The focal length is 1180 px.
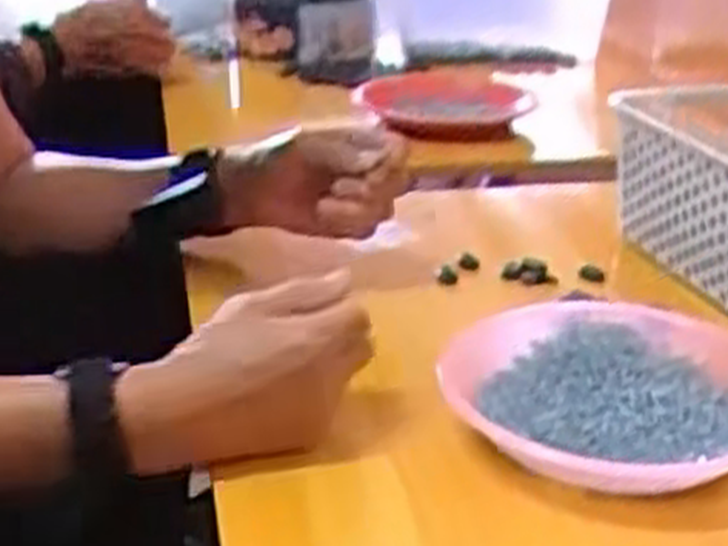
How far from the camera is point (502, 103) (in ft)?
4.137

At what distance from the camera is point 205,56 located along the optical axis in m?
1.551

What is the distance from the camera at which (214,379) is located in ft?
2.017

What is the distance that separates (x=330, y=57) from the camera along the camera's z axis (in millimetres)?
1584

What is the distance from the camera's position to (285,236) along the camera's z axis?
877 millimetres

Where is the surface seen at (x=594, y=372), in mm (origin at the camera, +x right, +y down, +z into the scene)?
(136, 59, 689)

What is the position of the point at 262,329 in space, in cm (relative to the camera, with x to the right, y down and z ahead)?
(-5.3, 3.0, 61.6)

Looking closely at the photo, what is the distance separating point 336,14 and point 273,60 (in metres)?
0.115

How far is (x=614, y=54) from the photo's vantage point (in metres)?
1.480

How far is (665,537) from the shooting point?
0.594m

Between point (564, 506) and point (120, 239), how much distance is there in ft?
1.510

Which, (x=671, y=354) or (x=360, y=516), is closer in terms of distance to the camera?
(x=360, y=516)

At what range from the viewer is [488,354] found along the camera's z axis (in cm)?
71.4

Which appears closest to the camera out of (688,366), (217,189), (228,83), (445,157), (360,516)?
(360,516)

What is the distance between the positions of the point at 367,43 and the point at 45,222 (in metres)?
0.729

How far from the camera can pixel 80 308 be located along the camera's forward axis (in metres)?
1.051

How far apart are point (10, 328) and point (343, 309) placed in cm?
56.2

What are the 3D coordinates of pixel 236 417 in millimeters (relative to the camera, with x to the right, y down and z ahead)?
(-67, 76, 621)

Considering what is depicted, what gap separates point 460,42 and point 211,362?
1021mm

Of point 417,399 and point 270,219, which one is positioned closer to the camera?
point 417,399

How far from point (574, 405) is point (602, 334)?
6.2 cm

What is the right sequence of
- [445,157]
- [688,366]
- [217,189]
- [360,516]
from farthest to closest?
[445,157] > [217,189] > [688,366] > [360,516]

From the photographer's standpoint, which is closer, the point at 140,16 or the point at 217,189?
the point at 217,189
